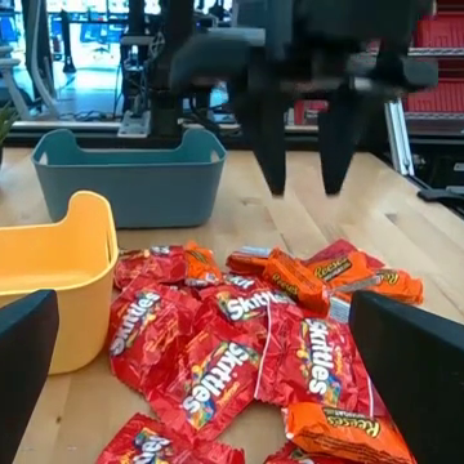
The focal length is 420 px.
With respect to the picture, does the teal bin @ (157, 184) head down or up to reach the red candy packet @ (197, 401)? down
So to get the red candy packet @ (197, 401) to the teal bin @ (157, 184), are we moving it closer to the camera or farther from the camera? farther
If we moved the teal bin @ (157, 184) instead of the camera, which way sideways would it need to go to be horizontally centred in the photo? right
